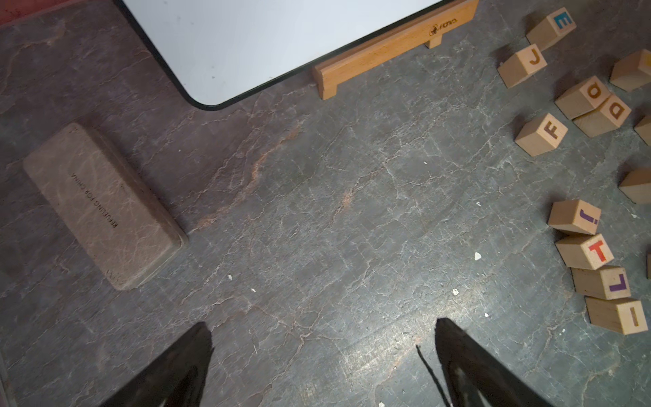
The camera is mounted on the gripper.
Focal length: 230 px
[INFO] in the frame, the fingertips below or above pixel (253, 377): Above.
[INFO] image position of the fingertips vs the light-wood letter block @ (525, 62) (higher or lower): Lower.
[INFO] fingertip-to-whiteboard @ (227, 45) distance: 210 millimetres.
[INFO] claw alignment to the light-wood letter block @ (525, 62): Right: 243 millimetres, then up: 104 millimetres.
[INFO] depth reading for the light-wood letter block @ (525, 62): 273 millimetres.
